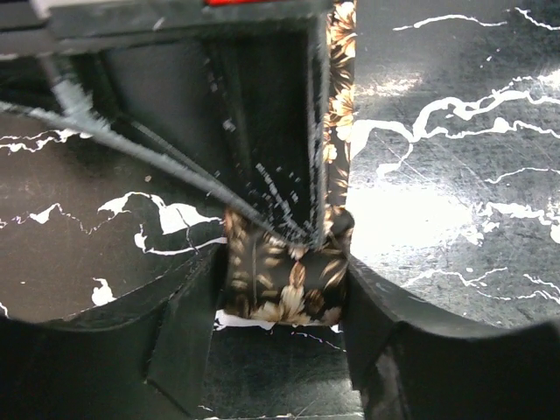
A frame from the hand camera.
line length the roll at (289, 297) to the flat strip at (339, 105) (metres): 0.09
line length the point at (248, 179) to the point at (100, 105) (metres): 0.04
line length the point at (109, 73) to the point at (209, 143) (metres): 0.03
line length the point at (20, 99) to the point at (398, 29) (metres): 0.16
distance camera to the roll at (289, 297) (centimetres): 12
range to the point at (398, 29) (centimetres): 16
